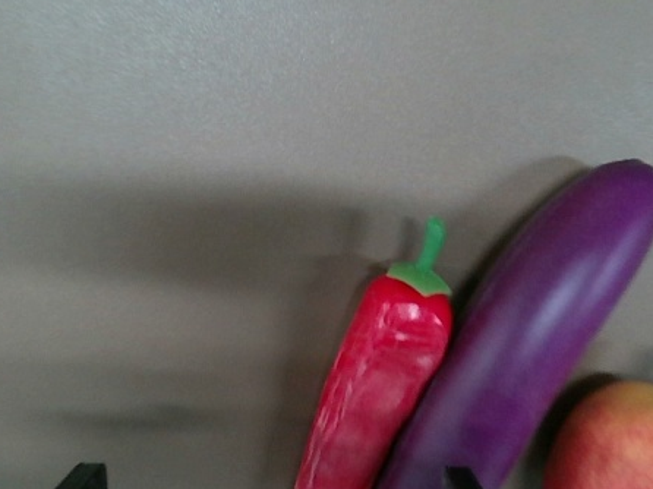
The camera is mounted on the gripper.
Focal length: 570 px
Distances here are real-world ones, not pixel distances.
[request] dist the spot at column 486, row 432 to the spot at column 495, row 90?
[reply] 11.1 centimeters
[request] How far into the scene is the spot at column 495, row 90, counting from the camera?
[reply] 19.0 centimeters
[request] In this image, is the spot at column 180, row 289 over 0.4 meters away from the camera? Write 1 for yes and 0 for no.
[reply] 0
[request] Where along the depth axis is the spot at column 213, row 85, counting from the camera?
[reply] 17.3 centimeters
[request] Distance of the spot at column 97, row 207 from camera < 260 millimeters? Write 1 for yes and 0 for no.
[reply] 1
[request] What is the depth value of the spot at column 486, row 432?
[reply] 18.0 centimeters
